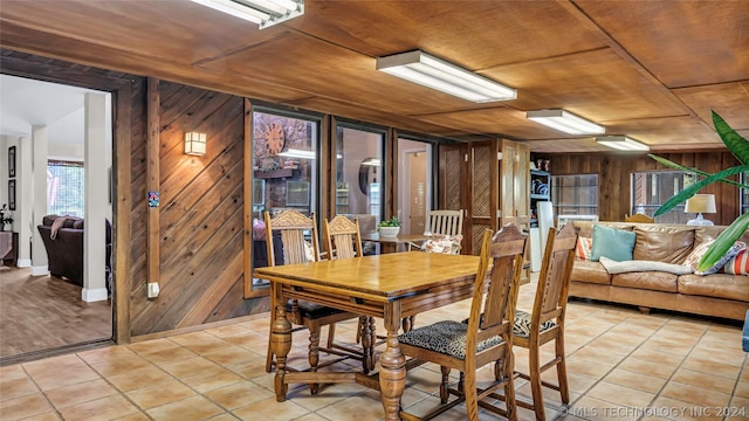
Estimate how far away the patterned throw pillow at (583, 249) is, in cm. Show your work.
Endpoints: (583, 237), (583, 260)
True size ≈ 29.0 cm
Size in pixels = 260 − 237 = 23 px
Focal length ≈ 480 px
Depth = focal length × true size ÷ size in pixels = 480 × 29.0 ÷ 23 = 605.2 cm
